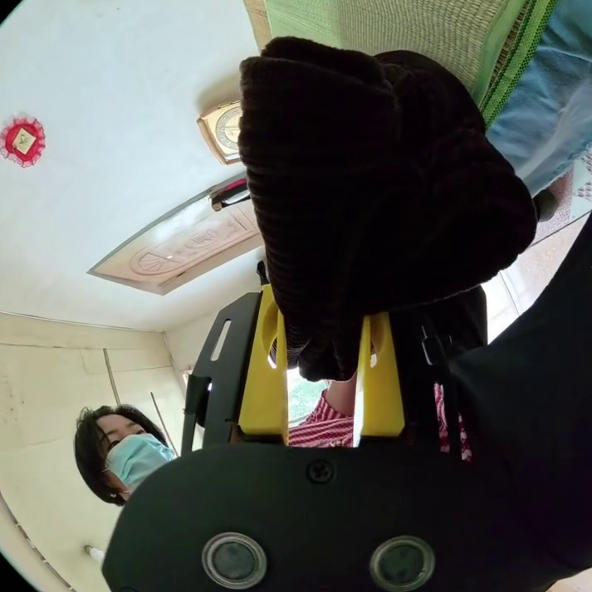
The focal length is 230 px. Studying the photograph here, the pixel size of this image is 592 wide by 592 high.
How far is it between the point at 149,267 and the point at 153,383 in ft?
8.313

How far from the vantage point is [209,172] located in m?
1.503

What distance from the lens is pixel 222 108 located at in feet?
3.332

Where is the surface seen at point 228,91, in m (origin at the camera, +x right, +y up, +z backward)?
(-0.399, 1.092, -0.961)

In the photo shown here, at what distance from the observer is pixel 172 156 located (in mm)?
1229

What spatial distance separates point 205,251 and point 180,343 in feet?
8.922

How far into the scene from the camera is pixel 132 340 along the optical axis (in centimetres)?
367.0

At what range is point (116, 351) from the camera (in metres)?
3.204

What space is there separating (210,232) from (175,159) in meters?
1.063

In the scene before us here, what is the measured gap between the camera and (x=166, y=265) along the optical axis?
252.8 cm

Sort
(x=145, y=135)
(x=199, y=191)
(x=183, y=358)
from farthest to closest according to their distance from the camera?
(x=183, y=358) > (x=199, y=191) > (x=145, y=135)

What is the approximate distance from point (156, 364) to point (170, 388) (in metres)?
0.576

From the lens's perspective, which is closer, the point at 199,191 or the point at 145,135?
the point at 145,135

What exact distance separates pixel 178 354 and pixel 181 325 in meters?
0.598

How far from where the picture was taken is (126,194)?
1.322 m

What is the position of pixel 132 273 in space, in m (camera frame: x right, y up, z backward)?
(-1.883, 0.246, -2.346)

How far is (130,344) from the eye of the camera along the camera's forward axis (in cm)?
358.9

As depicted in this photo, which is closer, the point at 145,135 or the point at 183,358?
the point at 145,135

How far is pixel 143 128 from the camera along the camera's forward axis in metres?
0.947

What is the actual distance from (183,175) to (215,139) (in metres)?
0.384

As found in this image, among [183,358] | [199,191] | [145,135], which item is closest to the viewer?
[145,135]

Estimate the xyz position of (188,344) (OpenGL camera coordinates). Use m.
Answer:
(-2.180, -0.963, -4.467)
